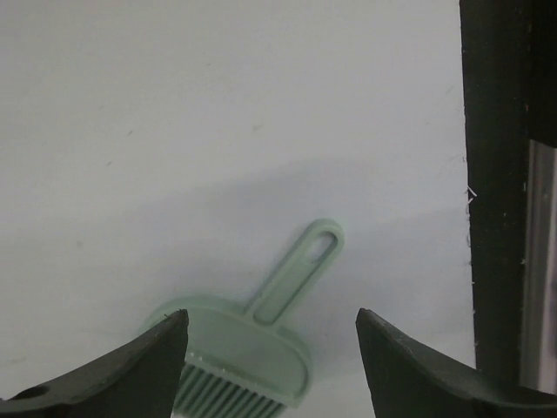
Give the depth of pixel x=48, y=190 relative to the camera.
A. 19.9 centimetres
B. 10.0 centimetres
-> A.
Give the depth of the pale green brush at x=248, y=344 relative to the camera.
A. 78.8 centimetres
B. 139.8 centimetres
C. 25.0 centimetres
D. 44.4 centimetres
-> C.
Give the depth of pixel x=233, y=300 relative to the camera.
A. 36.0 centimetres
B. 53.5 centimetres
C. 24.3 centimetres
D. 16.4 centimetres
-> C.
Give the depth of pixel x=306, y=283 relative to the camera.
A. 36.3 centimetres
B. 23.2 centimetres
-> B.
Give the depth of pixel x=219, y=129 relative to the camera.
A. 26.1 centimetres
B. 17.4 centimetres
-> B.
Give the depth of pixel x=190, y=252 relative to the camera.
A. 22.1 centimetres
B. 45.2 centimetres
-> A.
